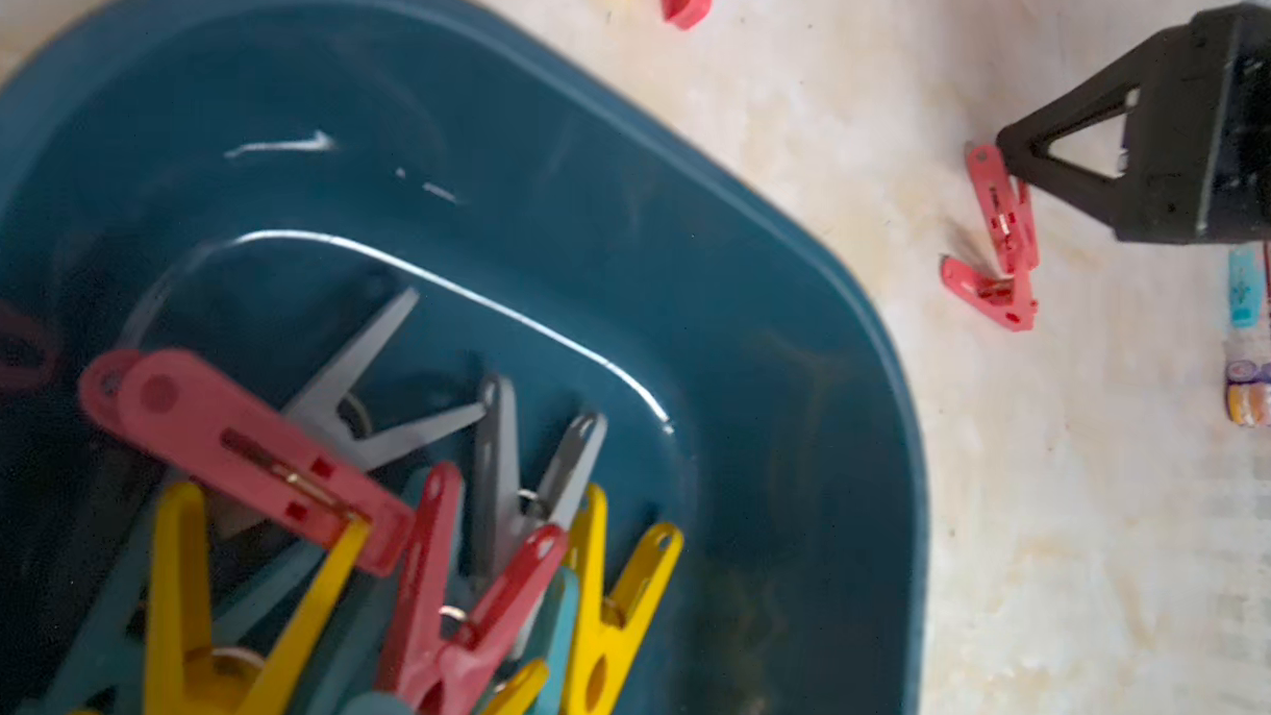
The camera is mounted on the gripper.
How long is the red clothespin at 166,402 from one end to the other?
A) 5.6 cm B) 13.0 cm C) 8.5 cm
A
